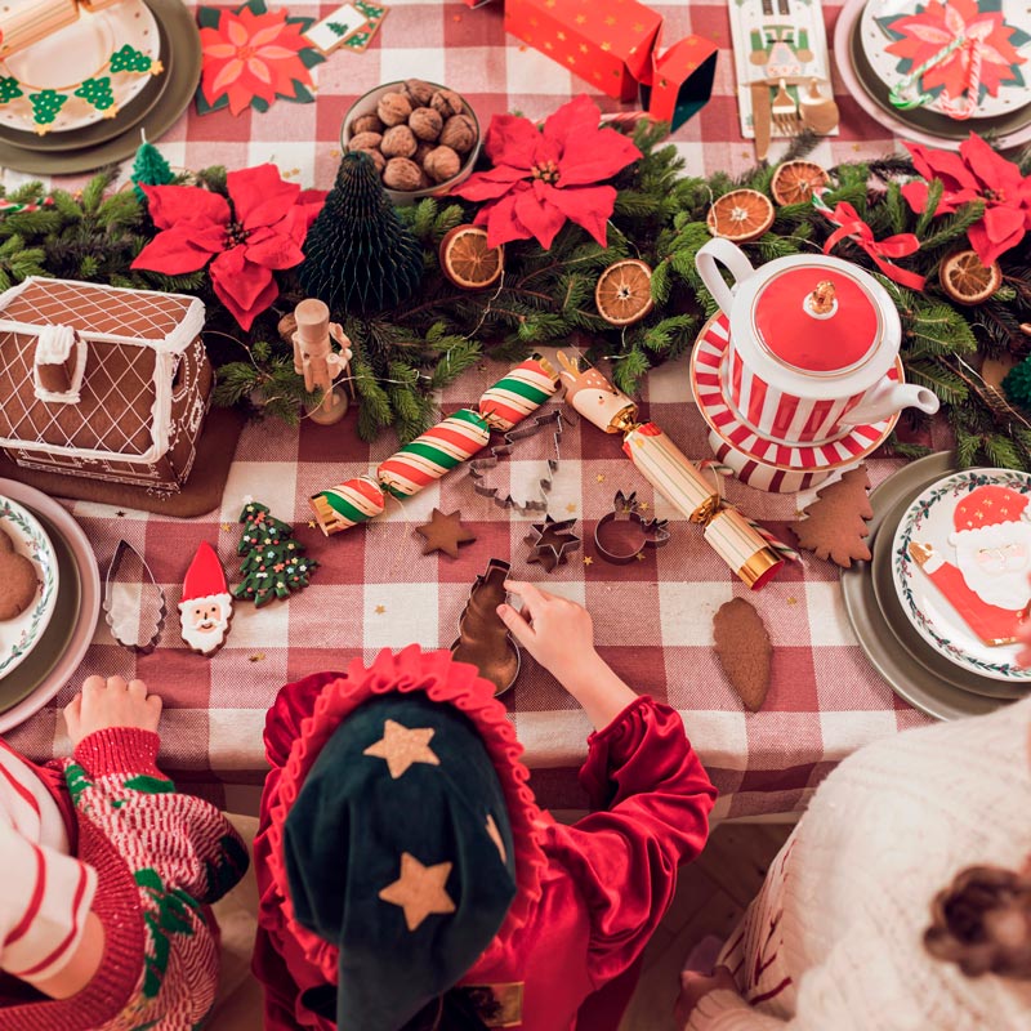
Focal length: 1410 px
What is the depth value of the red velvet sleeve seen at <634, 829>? Around 1.2 m.
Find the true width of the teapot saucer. Around 0.2 m.
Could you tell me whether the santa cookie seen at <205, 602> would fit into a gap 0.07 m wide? Yes.
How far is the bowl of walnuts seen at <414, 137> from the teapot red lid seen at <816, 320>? Around 0.5 m.
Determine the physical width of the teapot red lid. Around 0.1 m.
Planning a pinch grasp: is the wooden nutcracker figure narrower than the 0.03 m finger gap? No.
